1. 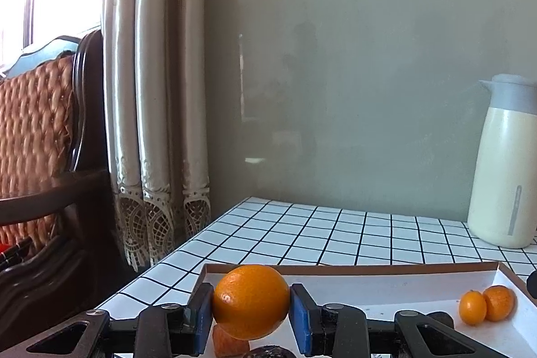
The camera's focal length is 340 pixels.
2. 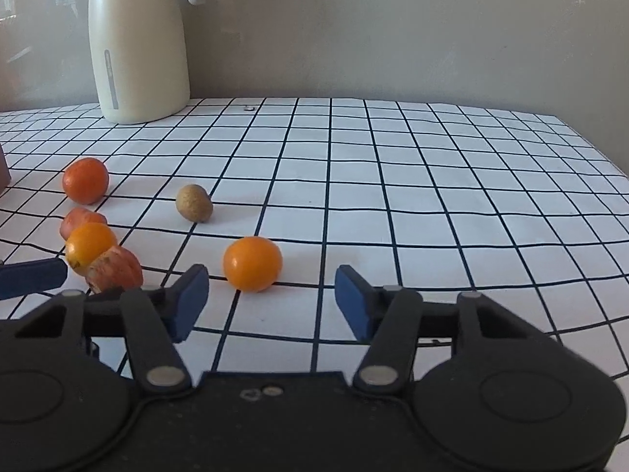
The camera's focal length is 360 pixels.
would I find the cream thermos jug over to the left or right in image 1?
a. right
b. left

a. right

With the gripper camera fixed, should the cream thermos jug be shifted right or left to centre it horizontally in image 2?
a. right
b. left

a. right

